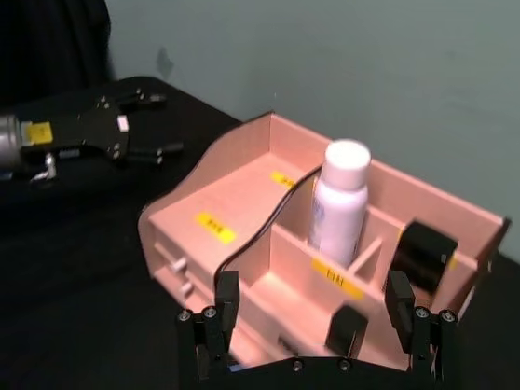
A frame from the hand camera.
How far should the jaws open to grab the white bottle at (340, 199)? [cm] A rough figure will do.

4 cm

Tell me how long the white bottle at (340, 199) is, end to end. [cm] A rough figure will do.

10 cm

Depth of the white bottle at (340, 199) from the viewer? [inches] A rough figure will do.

11 in

